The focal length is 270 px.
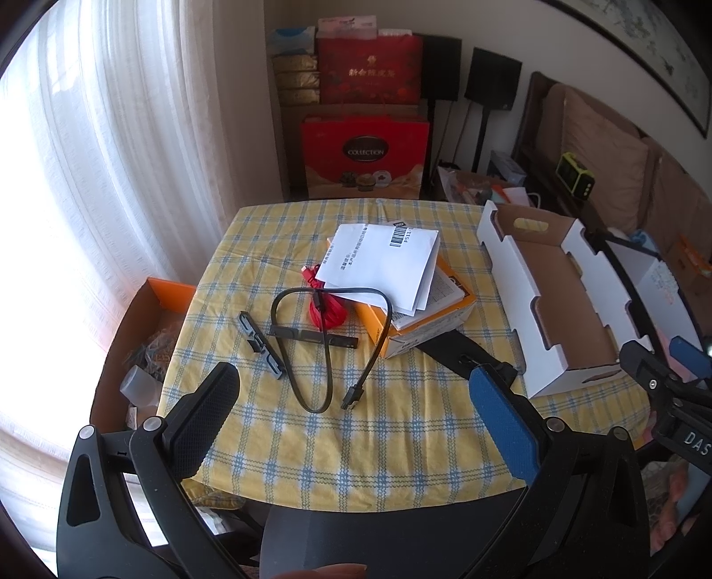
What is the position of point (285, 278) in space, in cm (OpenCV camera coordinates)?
(-8.0, -1.1, 31.7)

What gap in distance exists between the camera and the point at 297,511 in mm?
168

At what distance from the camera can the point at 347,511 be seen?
0.163 m

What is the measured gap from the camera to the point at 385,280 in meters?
0.233

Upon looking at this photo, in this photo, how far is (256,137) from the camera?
19.03 inches

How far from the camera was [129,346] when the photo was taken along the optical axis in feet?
1.121

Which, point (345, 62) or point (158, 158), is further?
point (345, 62)

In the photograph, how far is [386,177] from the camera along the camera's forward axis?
71.1cm

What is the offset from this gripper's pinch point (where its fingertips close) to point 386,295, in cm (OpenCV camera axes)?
(2.8, -2.8, 9.9)

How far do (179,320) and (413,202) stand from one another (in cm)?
45.8

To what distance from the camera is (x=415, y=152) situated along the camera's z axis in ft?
2.133

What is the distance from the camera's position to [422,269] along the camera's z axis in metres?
0.217

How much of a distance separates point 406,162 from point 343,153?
16.8cm

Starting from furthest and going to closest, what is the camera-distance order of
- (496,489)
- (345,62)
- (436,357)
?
(345,62)
(436,357)
(496,489)

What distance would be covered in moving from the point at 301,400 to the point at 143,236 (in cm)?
39.6

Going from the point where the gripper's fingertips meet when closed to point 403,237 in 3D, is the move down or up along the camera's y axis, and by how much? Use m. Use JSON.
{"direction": "up", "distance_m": 0.079}

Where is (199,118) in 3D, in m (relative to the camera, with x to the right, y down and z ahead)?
(-0.226, -0.248, 0.301)

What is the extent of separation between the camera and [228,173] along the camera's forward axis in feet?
1.326

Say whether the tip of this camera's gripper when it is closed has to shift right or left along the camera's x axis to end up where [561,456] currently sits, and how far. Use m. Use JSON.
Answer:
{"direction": "right", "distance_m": 0.055}

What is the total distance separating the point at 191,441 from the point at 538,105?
1327mm

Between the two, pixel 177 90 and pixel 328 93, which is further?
pixel 328 93

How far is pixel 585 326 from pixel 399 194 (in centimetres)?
61.0

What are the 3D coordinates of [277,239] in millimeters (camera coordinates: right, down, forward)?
(-103, -64, 360)

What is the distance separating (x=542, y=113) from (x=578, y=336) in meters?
1.050

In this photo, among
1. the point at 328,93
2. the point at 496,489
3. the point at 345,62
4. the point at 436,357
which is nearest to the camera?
the point at 496,489

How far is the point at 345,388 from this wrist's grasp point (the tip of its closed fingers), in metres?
0.112
